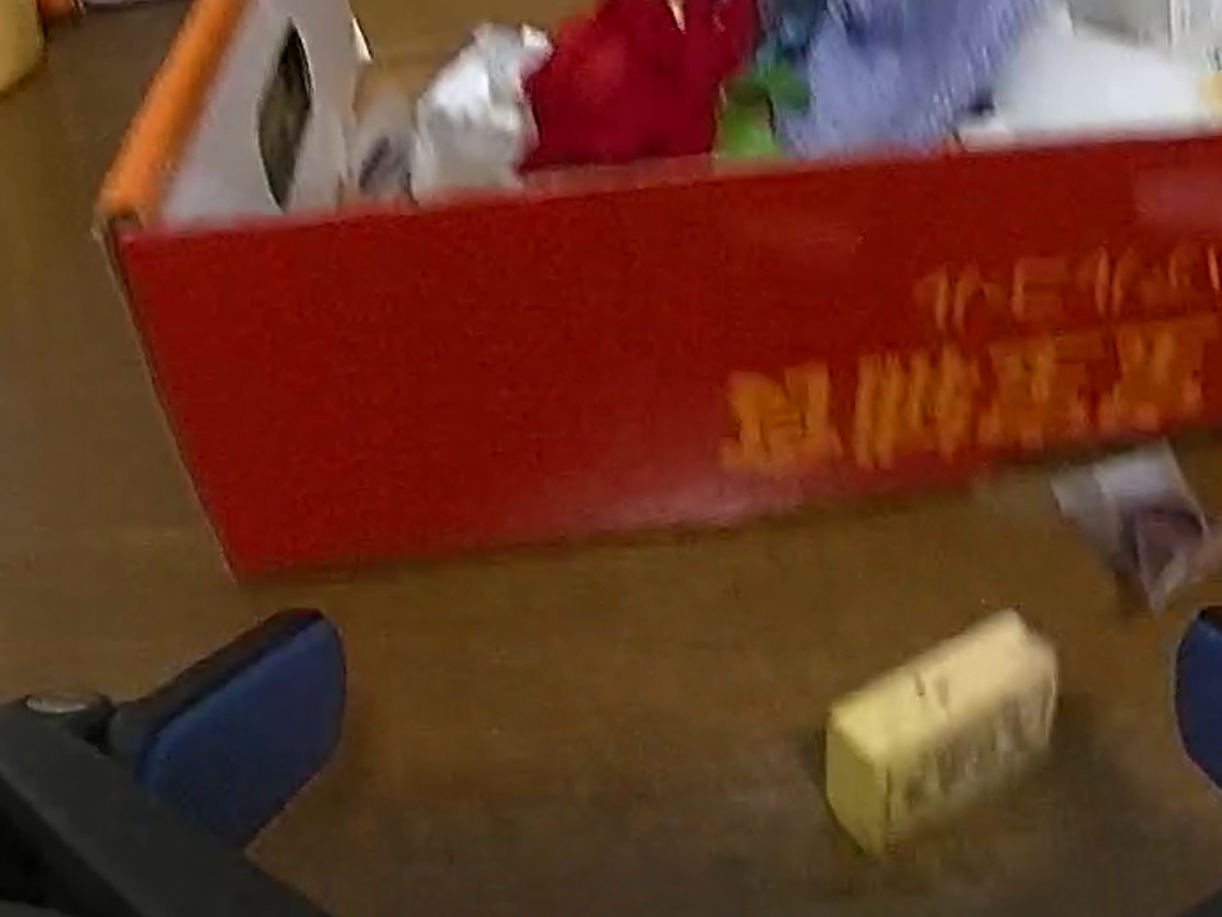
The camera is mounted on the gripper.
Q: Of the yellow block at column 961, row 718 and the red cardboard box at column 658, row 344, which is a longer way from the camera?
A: the red cardboard box
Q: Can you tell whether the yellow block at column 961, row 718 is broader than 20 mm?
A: yes
